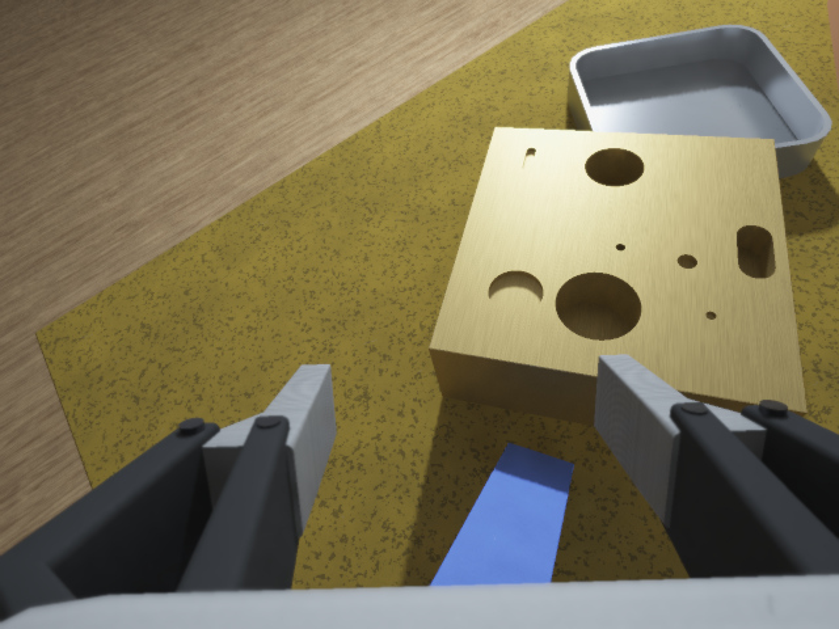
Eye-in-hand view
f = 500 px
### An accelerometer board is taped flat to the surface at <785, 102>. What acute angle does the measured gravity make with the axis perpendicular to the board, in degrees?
90

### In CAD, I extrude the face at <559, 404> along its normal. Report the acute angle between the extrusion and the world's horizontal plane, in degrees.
0

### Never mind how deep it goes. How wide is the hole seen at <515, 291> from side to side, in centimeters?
3.6

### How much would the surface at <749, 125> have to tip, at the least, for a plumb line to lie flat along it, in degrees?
90

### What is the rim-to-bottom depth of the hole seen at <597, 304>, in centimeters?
3.5

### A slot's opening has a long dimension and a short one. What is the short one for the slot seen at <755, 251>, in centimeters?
2.1

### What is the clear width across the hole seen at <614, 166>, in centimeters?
4.3

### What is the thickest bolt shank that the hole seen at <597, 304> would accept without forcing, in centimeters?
5.2

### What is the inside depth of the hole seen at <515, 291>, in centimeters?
0.5

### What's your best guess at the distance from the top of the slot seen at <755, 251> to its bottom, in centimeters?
2.2

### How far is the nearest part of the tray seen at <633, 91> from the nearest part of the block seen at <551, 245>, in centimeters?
0.6

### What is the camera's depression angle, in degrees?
56

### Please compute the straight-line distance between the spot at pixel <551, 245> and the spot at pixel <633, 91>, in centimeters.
30.0

